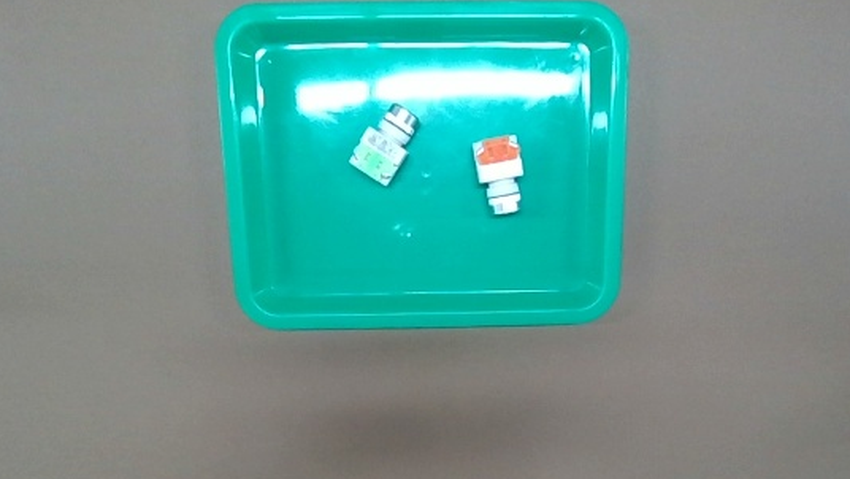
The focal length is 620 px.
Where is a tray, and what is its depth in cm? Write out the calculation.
Position in the image: (422, 310)
Edges: (224, 165), (625, 165)
Size in pixels = 625 - 224 = 401 px
Actual size ~ 33.2 cm
Distance from the camera = focal length * actual size / size in pixels = 620 * 33.2 / 401 = 51.3 cm
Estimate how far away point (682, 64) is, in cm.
52.4
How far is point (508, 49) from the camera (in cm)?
51.8
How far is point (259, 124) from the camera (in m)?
0.520
